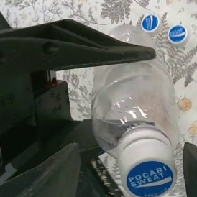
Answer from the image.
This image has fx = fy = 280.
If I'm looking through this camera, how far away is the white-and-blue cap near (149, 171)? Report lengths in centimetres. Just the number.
13.7
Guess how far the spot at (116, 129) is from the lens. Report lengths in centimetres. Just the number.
17.4
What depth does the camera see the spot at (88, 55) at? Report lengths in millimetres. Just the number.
191
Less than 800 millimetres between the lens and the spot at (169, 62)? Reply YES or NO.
YES
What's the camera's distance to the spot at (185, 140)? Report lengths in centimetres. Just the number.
37.8
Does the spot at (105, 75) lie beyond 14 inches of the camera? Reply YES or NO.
NO
